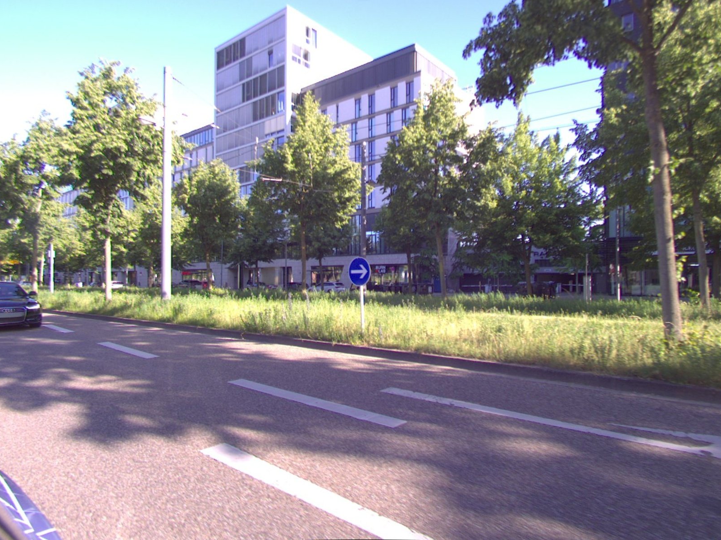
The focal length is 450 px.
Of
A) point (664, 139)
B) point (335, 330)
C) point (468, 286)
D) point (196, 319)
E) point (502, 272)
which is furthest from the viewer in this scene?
point (468, 286)

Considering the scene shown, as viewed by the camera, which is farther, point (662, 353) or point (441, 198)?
point (441, 198)

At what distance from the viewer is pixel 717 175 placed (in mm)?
16687

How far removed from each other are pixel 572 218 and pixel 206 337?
2633 centimetres

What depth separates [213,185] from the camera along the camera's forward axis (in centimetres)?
3294

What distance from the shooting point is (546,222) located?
30160mm

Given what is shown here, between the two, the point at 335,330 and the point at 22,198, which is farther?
the point at 22,198

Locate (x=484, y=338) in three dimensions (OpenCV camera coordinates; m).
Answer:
(2.23, 1.19, 8.04)

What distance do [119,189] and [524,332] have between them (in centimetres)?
1709

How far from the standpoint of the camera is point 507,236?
28316mm

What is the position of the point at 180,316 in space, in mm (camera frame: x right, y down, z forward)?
(-5171, 1308, 13051)

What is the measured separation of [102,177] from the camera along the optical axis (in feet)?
57.9

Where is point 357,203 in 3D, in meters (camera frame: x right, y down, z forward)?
(-0.19, -4.05, 28.18)

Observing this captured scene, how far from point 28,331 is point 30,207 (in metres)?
15.2

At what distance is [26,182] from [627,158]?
29303 millimetres

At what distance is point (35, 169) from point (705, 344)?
29966 mm

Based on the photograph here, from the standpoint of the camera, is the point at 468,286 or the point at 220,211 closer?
the point at 220,211

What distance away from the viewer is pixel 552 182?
2743 cm

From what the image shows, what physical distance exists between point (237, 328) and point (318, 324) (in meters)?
2.36

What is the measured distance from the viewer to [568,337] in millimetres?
7615

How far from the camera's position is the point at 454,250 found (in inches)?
2243

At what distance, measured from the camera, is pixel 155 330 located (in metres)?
13.3

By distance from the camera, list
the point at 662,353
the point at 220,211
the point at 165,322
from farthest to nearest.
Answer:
the point at 220,211, the point at 165,322, the point at 662,353
